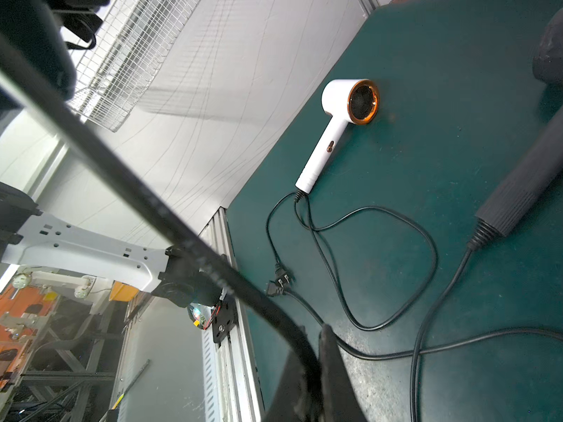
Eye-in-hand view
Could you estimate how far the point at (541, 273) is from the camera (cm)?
The camera is 19.6 cm from the point at (541, 273).
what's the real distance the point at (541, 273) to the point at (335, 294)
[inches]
My estimate is 9.3 in.
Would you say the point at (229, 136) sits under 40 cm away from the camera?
No
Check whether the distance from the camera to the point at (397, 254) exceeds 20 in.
No
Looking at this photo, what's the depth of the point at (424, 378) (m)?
I'd say 0.233 m.
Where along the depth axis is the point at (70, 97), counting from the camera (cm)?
I'd estimate 14.1 cm.
